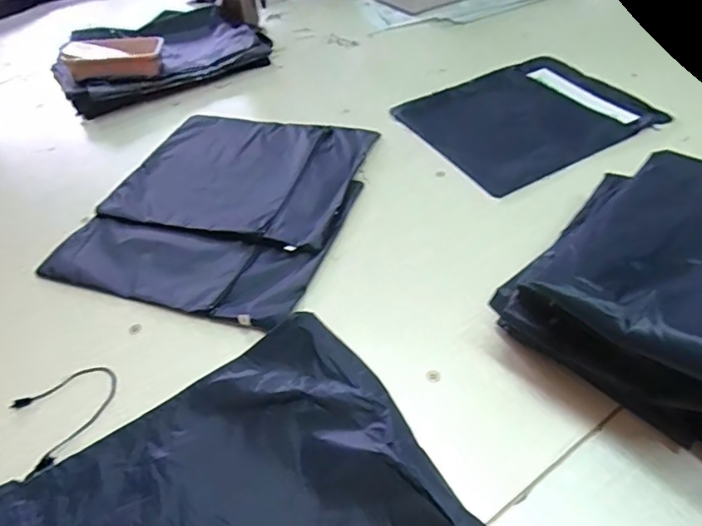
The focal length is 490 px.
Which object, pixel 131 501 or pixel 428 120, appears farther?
pixel 428 120

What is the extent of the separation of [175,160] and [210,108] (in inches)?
7.63

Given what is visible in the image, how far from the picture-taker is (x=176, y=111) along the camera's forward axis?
868 mm

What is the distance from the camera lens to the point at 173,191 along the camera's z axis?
69.4cm

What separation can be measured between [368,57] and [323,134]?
1.071 feet

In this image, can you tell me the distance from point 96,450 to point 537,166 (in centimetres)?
63.4

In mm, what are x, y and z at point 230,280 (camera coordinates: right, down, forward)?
(-141, 20, 570)

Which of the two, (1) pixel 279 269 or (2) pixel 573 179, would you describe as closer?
(1) pixel 279 269

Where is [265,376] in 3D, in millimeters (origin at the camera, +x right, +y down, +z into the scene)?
(-81, 109, 465)

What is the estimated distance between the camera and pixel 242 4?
43.46 inches

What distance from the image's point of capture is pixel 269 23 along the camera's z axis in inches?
46.53

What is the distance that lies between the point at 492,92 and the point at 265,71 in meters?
0.445

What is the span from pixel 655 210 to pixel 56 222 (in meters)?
0.953

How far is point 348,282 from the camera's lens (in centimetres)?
54.9

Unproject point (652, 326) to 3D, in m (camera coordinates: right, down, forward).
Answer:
(0.225, 0.047, 0.363)

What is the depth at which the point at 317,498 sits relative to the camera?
0.392 m

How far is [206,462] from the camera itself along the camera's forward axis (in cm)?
42.0

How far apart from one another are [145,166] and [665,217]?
67.6cm

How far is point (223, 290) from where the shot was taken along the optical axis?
1.829 ft

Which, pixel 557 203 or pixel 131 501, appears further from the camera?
pixel 557 203

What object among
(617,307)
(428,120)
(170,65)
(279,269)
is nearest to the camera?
(617,307)

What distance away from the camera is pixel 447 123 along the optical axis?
78.5 centimetres

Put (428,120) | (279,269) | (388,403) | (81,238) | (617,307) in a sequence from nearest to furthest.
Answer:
(617,307) → (388,403) → (279,269) → (81,238) → (428,120)
